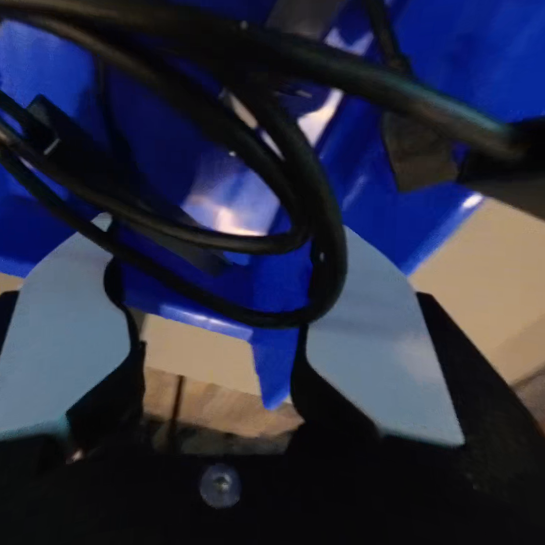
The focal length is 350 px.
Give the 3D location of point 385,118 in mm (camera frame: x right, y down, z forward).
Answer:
(29, -43, 99)

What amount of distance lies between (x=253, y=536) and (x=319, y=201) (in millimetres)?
48

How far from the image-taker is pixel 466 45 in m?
0.123

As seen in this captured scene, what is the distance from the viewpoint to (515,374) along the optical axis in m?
0.374

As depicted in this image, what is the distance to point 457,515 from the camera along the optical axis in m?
0.058

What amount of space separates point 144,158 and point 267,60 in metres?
0.177

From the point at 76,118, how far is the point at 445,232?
194mm

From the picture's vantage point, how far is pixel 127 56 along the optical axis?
4.8cm

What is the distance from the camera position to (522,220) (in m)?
0.250

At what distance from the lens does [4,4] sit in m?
0.042

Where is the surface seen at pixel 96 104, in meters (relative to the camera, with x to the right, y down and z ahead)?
(-0.100, -0.096, 0.177)

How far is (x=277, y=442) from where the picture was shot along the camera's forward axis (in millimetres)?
2312

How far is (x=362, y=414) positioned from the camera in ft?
0.227

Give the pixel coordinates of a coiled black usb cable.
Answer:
[160, 37]
